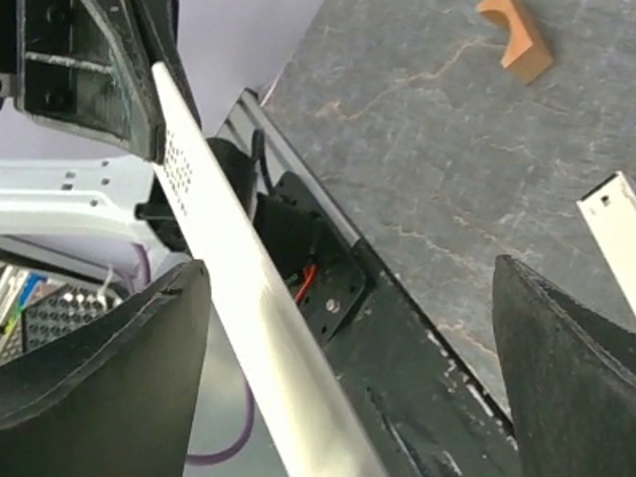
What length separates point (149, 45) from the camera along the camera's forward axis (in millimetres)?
223

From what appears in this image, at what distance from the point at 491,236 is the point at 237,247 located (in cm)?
30.8

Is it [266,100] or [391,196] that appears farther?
[266,100]

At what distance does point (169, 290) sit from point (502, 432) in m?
0.316

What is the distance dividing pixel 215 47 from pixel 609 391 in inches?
30.32

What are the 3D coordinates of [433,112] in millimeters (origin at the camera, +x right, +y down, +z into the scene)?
(92, -99, 537)

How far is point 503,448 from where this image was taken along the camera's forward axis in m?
0.388

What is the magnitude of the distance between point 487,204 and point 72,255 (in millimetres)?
615

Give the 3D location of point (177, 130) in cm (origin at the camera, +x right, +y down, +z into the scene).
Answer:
(-4.0, -3.1, 20.1)

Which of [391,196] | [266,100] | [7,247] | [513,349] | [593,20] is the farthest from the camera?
[7,247]

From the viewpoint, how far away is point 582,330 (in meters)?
0.099

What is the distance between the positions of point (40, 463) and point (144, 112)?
0.149 meters

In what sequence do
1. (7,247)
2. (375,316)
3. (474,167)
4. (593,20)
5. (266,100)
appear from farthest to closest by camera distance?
1. (7,247)
2. (266,100)
3. (375,316)
4. (474,167)
5. (593,20)

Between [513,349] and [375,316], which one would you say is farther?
[375,316]

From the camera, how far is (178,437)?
12.5 cm

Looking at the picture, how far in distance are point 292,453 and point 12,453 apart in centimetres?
8.5

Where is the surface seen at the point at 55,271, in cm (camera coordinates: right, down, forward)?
(-32.6, 4.0, 88.6)

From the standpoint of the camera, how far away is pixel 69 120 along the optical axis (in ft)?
0.792

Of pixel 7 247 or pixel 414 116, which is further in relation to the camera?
pixel 7 247

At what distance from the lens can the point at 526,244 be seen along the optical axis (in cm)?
42.1

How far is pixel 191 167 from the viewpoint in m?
0.192

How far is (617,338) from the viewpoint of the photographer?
95 millimetres

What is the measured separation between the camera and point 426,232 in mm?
497
